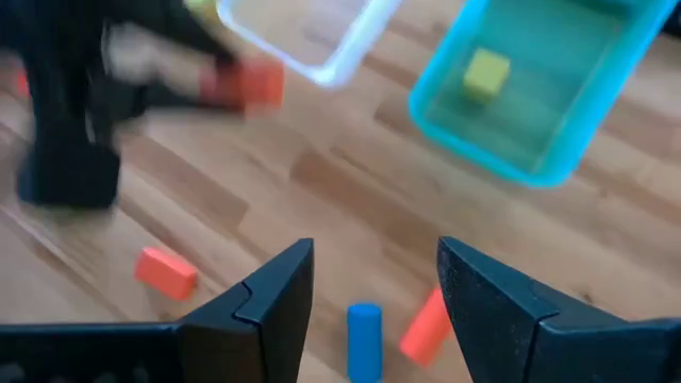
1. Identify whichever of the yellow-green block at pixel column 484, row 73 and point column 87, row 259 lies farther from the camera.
point column 87, row 259
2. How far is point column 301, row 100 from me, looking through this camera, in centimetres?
35.7 cm
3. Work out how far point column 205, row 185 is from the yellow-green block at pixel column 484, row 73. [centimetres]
29.4 cm
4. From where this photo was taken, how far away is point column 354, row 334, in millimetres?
306 mm
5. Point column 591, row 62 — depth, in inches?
12.0 in
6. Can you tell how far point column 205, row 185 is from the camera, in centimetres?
36.8 cm
